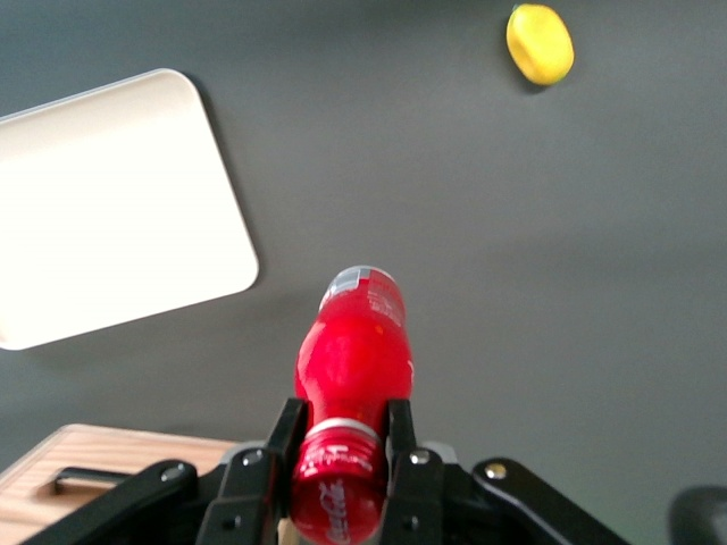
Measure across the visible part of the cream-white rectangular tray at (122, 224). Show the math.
True size ~ 26.7 cm
Edge pixels: (73, 97), (133, 319)
Size in the image = sqrt((133 - 73)**2 + (319 - 97)**2) = 230 px
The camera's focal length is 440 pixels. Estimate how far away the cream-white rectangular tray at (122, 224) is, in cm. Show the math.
Distance from the camera = focal length * true size / size in the image = 440 * 26.7 / 230 = 51.1 cm
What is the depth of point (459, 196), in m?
0.515
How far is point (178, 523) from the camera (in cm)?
8.0
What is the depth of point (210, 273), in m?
0.537
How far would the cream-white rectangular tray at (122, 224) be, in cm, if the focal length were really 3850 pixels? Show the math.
Distance from the camera = focal length * true size / size in the image = 3850 * 26.7 / 230 = 446.9 cm
